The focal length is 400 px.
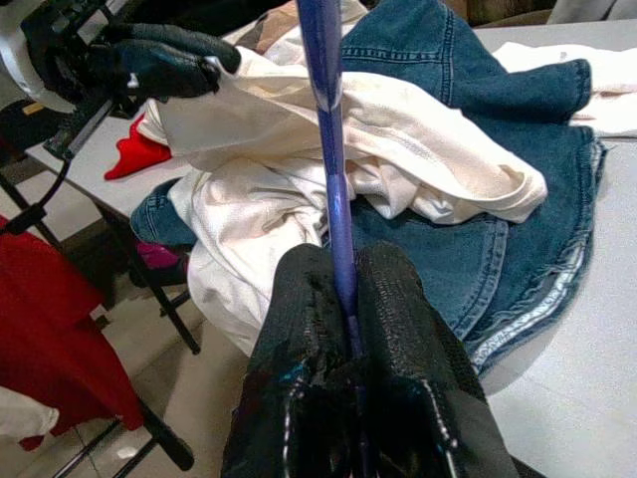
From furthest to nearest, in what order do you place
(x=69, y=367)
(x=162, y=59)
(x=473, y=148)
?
(x=69, y=367) → (x=473, y=148) → (x=162, y=59)

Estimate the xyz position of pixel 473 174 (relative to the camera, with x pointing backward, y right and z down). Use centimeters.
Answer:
(-27.1, 10.4, -4.2)

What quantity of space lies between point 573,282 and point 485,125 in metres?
0.172

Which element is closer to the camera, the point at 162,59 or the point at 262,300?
the point at 162,59

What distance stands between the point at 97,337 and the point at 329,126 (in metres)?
0.869

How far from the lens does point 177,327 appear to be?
3.984ft

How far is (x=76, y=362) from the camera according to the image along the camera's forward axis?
73.8cm

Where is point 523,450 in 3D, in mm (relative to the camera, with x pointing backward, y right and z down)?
(-190, 96, 101)

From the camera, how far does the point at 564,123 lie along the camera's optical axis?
0.357m

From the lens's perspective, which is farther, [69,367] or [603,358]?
[69,367]

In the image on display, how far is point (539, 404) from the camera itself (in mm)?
204

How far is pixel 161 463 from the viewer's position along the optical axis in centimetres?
97.6

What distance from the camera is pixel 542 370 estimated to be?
8.52 inches

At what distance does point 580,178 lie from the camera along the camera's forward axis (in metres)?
0.308

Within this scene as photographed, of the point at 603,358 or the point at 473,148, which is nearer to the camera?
the point at 603,358

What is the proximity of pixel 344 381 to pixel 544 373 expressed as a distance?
200 mm

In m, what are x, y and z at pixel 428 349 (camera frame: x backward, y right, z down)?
(-0.061, 0.017, 0.017)

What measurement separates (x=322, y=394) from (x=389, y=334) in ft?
0.046

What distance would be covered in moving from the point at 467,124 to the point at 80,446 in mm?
1271

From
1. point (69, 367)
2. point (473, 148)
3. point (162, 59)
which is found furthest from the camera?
point (69, 367)

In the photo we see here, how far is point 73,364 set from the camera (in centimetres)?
73.4

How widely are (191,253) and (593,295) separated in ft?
0.983

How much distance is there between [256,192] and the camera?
0.311 m
